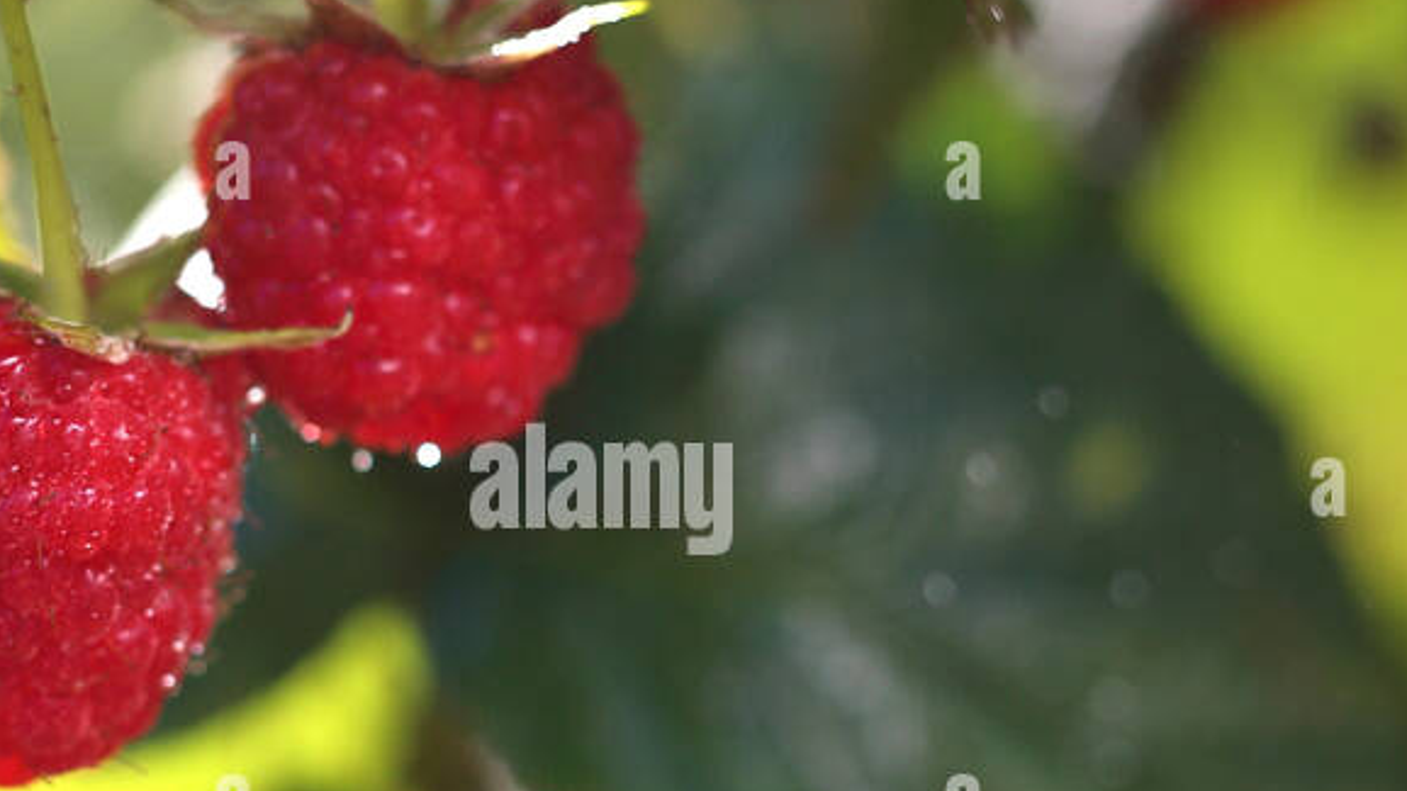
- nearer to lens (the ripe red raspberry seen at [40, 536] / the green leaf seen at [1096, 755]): the ripe red raspberry
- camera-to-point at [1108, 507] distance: 24.6 cm
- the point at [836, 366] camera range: 25.0 cm
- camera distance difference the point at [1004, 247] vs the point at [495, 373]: 6.3 cm
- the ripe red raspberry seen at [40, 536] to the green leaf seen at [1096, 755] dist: 8.4 cm
